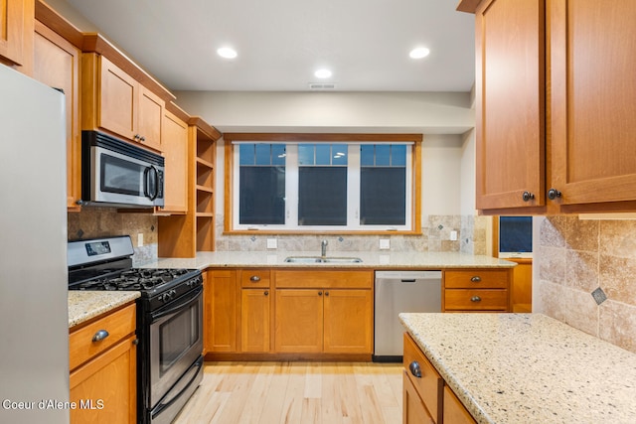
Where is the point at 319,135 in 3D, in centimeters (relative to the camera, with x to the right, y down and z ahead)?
(2, -83, 346)

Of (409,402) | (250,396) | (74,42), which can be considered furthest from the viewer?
(250,396)

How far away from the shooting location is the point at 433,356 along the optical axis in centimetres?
99

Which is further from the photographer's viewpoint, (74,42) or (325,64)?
(325,64)

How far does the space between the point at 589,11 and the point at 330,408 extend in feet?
7.66

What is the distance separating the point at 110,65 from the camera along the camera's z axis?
176cm

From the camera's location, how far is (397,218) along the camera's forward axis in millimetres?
3561

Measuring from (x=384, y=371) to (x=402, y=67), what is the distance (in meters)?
2.54

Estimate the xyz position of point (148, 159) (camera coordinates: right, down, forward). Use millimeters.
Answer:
(-1143, -355, 2162)

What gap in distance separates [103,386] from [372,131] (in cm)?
294

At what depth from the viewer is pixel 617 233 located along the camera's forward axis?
104 cm

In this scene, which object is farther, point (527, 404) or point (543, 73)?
point (543, 73)

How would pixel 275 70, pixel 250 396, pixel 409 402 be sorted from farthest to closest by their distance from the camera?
1. pixel 275 70
2. pixel 250 396
3. pixel 409 402

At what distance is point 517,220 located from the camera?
3488mm

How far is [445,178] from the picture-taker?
3475 millimetres

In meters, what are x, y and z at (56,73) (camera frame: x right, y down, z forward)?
(-1.21, -0.64, 1.48)

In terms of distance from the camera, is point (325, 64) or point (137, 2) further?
point (325, 64)

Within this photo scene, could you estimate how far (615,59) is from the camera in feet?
2.37

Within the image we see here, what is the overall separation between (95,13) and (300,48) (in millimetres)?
1335

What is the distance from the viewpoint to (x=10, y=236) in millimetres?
829

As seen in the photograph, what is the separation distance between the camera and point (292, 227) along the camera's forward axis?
11.6 feet

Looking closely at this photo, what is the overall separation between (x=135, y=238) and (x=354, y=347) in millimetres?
2037

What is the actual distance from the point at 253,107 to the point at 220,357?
2.35 meters
